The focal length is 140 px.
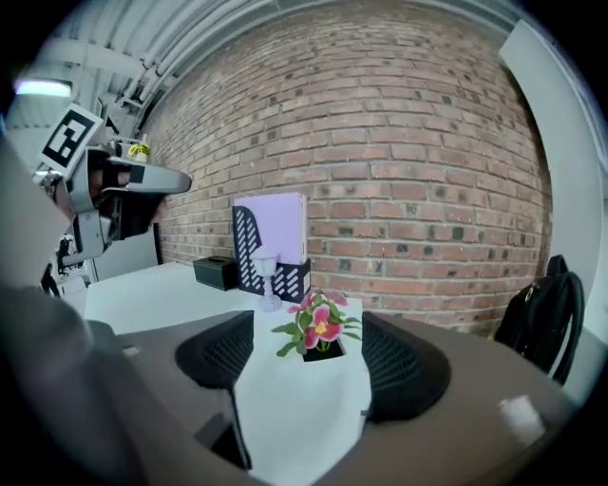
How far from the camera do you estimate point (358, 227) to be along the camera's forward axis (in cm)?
42.0

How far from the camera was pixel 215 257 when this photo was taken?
0.593 m

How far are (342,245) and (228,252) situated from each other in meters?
0.497

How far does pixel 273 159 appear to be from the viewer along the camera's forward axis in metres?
0.472

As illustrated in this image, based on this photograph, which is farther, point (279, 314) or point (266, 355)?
point (279, 314)

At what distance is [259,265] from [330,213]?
0.261 meters

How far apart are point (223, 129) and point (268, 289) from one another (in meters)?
0.746

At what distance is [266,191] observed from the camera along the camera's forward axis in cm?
50.1

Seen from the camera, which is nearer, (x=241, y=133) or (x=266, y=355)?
(x=266, y=355)

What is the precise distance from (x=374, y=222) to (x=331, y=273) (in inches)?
8.51

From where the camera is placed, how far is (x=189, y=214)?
0.682m

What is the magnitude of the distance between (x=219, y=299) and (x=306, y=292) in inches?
11.70

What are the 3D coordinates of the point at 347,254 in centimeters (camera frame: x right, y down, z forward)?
(13.6, 3.7, 44.4)

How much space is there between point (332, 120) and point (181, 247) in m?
1.051

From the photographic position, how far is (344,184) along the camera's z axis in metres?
0.412

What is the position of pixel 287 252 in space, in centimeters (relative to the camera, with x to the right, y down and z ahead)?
(-5.0, 2.9, 41.8)

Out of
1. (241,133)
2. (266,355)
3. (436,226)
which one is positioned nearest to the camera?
(266,355)

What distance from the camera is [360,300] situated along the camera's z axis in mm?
445

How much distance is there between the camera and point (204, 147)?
578 millimetres

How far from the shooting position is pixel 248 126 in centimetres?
48.1

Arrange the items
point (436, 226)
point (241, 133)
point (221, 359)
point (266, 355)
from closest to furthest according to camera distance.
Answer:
1. point (221, 359)
2. point (266, 355)
3. point (436, 226)
4. point (241, 133)

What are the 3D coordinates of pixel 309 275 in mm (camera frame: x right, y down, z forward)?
(16, 111, 478)
